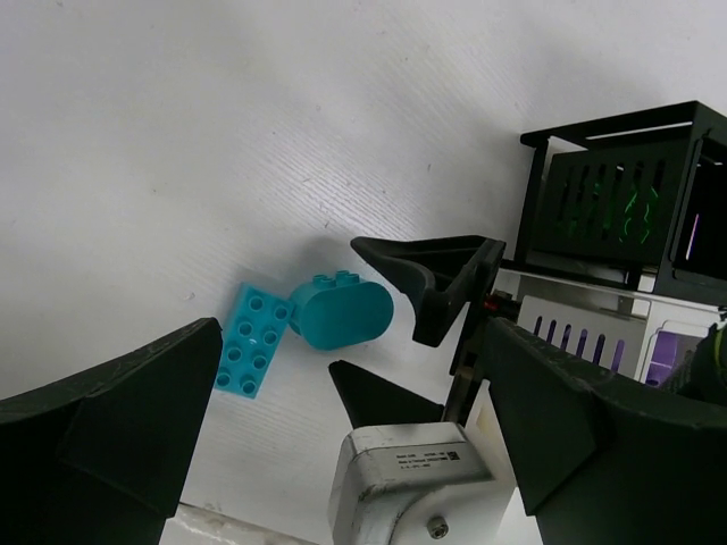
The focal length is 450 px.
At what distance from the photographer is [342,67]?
281 mm

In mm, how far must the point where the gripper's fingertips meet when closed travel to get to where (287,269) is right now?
145

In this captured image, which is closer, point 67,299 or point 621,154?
point 67,299

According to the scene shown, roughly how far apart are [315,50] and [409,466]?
0.246 metres

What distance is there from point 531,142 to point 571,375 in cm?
30.2

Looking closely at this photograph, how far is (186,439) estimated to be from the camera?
12.4 cm

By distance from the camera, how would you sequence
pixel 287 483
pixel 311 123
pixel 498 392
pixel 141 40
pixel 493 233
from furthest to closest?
pixel 493 233 > pixel 287 483 > pixel 311 123 > pixel 141 40 > pixel 498 392

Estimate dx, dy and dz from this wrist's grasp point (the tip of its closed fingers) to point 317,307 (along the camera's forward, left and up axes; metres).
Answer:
(0.115, 0.023, -0.001)

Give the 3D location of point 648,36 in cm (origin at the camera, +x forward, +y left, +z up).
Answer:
(39.6, -25.4, 21.8)

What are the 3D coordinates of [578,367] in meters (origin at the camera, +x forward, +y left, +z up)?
(0.096, -0.046, -0.019)

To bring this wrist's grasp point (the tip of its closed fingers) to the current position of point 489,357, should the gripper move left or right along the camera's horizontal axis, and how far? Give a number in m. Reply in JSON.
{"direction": "right", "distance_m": 0.046}

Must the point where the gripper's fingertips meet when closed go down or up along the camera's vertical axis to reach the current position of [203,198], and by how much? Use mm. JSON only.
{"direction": "up", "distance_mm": 63}

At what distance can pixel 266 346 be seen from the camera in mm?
267

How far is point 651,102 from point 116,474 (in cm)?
49.5

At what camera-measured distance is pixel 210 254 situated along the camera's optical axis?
26.4cm

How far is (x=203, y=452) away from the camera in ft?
0.917

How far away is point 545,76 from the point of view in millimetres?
352

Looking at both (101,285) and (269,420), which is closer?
(101,285)

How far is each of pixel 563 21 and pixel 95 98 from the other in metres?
0.342

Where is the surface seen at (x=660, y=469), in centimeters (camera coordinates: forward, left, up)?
(6.0, -4.0, -2.6)

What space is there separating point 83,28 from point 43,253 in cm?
11.6

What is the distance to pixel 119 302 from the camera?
0.247 meters

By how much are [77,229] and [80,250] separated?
0.036 ft

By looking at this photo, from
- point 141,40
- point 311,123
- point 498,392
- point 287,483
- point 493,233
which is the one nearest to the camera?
point 498,392

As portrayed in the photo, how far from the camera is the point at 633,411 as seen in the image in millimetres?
68

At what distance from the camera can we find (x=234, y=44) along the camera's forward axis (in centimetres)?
25.3

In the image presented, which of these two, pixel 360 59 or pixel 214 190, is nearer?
pixel 214 190
